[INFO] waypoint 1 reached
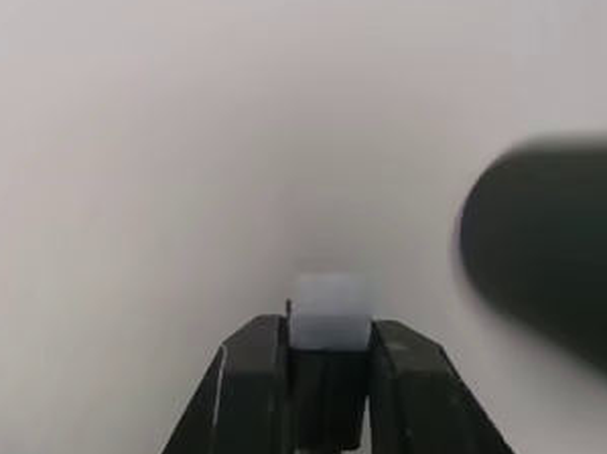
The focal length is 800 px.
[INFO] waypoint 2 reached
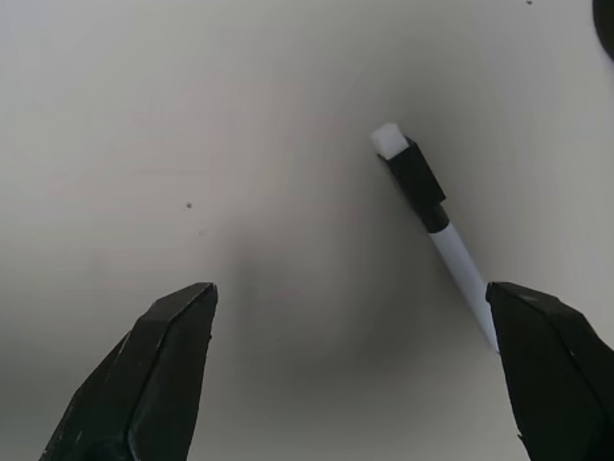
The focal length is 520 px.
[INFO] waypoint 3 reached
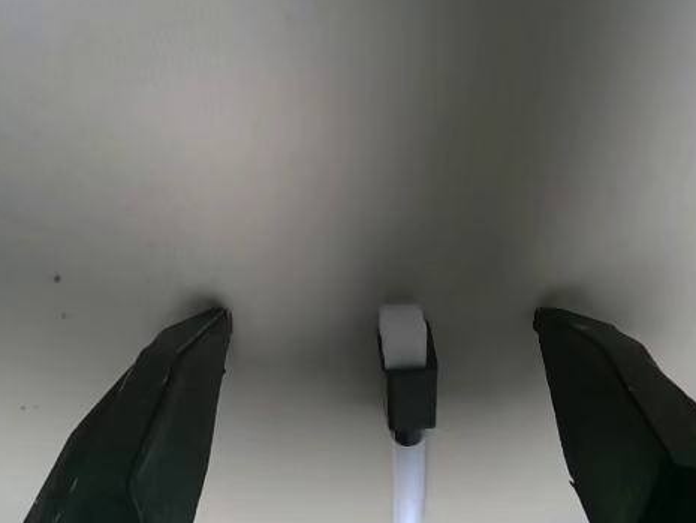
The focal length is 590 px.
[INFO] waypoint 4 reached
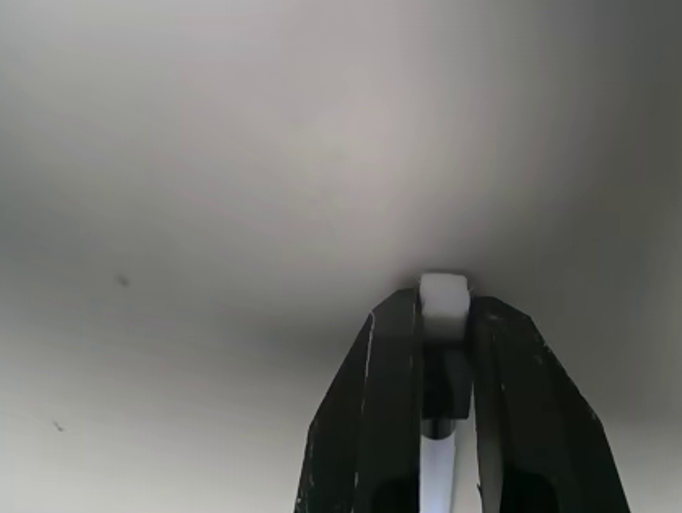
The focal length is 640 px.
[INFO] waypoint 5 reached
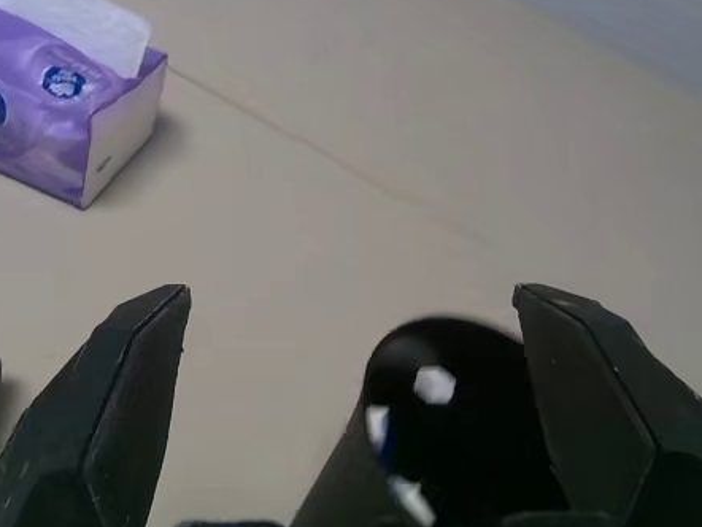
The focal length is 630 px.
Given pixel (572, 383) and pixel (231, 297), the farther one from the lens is pixel (231, 297).
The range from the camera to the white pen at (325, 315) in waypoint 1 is 14.0 cm.
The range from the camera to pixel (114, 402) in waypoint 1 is 22.7 cm.
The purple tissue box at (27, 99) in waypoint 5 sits 29.9 cm from the camera.
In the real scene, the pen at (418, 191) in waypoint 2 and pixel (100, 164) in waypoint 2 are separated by 10.7 cm, point to point.
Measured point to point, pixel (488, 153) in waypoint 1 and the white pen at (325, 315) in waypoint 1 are 13.0 cm apart.
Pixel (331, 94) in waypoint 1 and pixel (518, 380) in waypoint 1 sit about 11.5 cm from each other.
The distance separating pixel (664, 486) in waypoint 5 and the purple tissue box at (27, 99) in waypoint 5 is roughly 31.6 cm.
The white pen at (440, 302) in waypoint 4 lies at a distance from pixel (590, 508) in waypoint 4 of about 4.3 cm.
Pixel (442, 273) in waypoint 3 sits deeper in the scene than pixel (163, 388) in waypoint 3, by 2.4 cm.
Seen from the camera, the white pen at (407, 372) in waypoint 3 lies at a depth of 11.6 cm.
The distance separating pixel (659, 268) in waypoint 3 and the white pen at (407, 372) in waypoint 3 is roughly 5.2 cm.
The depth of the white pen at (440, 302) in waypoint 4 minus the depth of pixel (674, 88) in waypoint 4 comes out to 2.5 cm.
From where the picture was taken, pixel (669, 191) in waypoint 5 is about 67.5 cm away.
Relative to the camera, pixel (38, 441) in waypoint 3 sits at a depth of 15.1 cm.
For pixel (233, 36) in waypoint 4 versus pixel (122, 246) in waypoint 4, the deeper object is pixel (122, 246) in waypoint 4.
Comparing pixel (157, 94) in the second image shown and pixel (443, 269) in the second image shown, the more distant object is pixel (443, 269) in the second image shown.
